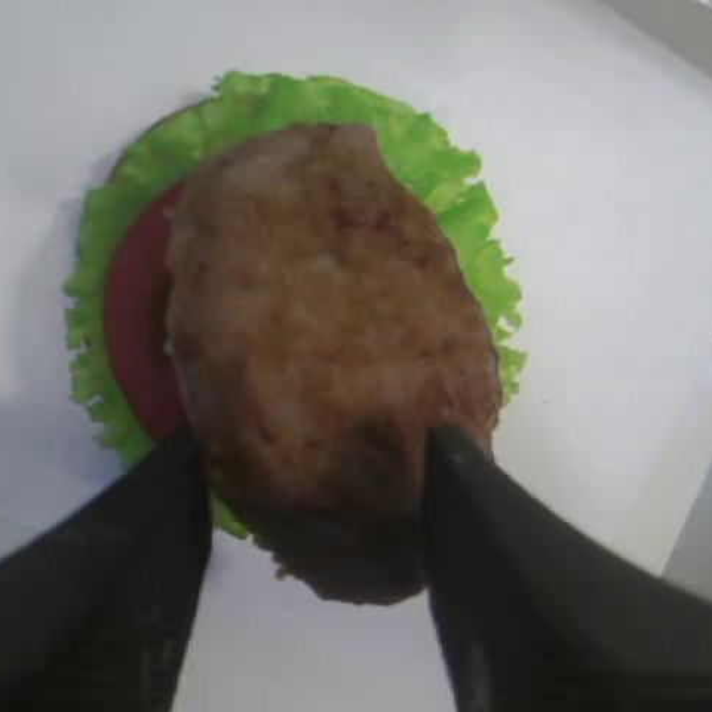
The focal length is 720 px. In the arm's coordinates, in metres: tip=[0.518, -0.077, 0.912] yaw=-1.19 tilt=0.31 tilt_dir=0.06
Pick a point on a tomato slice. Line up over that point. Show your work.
Tomato slice: at (138, 321)
Spot straight below the gripper: (319, 482)
Gap right in the image ≈ -0.036 m
Gap up in the image ≈ 0.024 m
Image right, in the arm's axes = (cos(yaw), sin(yaw)) = (cos(-1.19), sin(-1.19)) = (0.372, -0.928)
Image up, in the arm's axes = (-sin(yaw), cos(yaw)) = (0.928, 0.372)
Move = gap right × image right + gap up × image up = -0.036 × (0.372, -0.928) + 0.024 × (0.928, 0.372) = (0.009, 0.042) m
New position = tip + move = (0.518, -0.077) + (0.009, 0.042) = (0.527, -0.035) m
Distance to move = √(0.009² + 0.042²) = 0.043 m
Lined up to begin with (within 0.02 m)? 0.043 ≥ 0.02, so no
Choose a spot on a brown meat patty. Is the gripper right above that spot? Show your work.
Brown meat patty: at (325, 349)
Spot straight below the gripper: (319, 482)
Gap right in the image ≈ 0.000 m
Gap up in the image ≈ 0.024 m
Image right, in the arm's axes = (cos(yaw), sin(yaw)) = (cos(-1.19), sin(-1.19)) = (0.372, -0.928)
Image up, in the arm's axes = (-sin(yaw), cos(yaw)) = (0.928, 0.372)
Move = gap right × image right + gap up × image up = 0.000 × (0.372, -0.928) + 0.024 × (0.928, 0.372) = (0.022, 0.009) m
New position = tip + move = (0.518, -0.077) + (0.022, 0.009) = (0.540, -0.068) m
Distance to move = √(0.022² + 0.009²) = 0.024 m
Lined up (within 0.02 m)? 0.024 ≥ 0.02, so no
